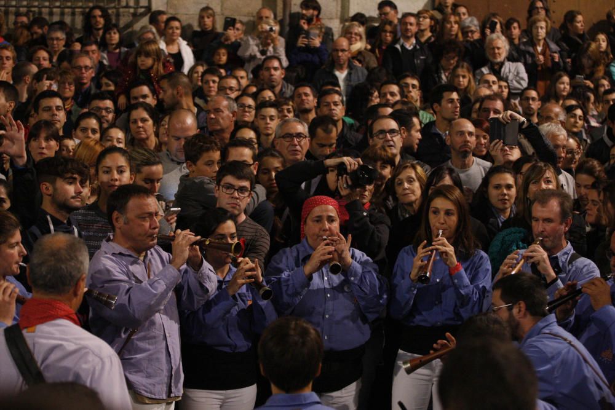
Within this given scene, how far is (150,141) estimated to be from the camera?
50.9ft

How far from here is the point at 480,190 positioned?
13617 mm

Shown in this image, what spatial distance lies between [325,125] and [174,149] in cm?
156

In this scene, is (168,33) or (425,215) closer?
(425,215)

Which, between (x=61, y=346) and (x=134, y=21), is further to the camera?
(x=134, y=21)

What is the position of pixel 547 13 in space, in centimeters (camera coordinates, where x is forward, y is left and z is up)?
(2733, -370, 295)

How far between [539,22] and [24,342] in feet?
60.0

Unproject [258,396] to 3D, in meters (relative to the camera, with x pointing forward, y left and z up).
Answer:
(11.61, 0.32, -1.26)

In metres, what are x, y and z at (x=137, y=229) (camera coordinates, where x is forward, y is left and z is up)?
(9.45, 0.91, -0.13)

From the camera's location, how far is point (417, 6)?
92.3 ft

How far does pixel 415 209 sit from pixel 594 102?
31.1ft

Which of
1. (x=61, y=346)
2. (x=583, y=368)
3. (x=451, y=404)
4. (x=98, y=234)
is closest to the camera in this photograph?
(x=451, y=404)

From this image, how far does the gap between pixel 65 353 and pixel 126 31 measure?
801 inches

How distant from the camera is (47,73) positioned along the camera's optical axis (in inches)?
699

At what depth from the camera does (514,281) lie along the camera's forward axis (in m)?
9.37

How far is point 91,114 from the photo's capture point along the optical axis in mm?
15609

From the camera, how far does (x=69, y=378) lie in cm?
686

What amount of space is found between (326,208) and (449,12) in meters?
15.1

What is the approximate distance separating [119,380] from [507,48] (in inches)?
673

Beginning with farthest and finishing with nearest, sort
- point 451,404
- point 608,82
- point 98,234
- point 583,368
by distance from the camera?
point 608,82, point 98,234, point 583,368, point 451,404

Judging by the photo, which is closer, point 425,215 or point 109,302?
point 109,302

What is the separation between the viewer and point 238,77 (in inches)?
816

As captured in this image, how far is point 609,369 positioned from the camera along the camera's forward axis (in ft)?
32.0
